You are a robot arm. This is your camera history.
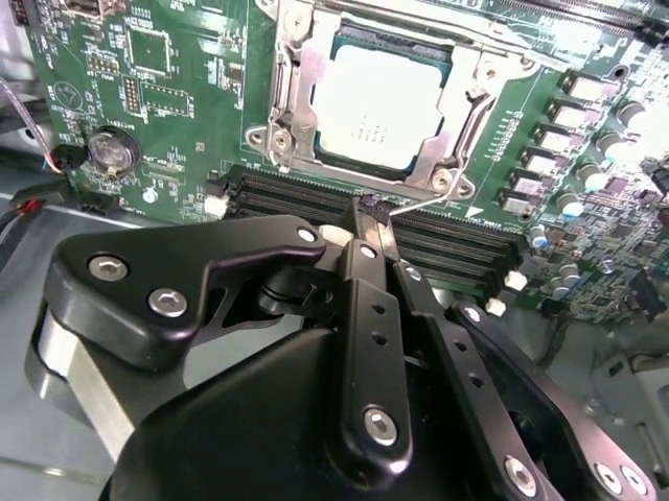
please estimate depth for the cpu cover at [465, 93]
around 15.0 centimeters
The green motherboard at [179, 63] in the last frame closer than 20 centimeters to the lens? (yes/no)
yes
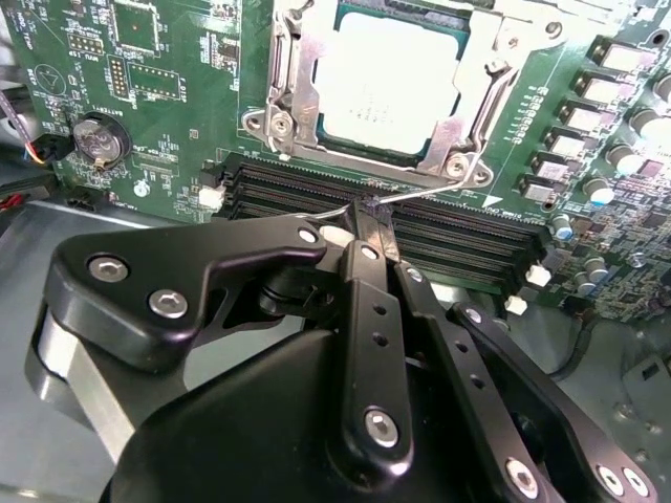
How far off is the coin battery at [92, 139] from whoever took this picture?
around 17.6 centimeters
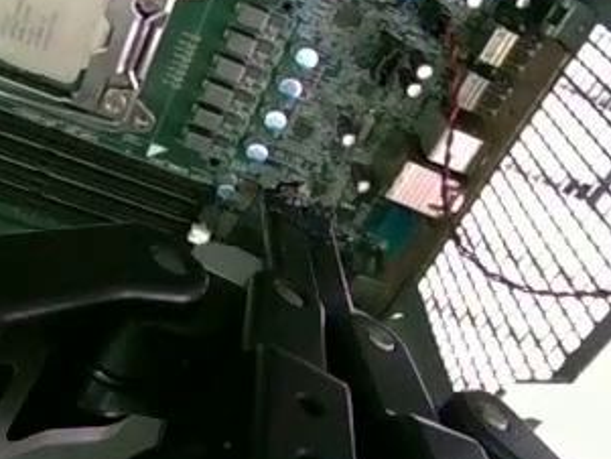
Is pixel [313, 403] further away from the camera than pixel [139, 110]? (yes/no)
no
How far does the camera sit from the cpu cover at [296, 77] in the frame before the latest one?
around 14.5 centimeters
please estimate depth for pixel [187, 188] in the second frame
around 19.3 centimeters
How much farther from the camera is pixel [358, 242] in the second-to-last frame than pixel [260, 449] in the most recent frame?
4.3 centimeters
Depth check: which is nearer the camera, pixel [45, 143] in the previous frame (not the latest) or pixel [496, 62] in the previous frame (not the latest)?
pixel [496, 62] in the previous frame (not the latest)
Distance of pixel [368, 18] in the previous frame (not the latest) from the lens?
around 12.9 centimeters
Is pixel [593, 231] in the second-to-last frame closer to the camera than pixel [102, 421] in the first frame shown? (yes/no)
no
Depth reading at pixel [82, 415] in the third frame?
around 10.3 centimeters
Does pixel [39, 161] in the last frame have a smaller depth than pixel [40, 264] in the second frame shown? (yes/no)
no
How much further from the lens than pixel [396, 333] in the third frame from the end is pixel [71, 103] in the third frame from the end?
around 9.5 centimeters
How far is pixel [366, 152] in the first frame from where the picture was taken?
around 16.9 centimeters
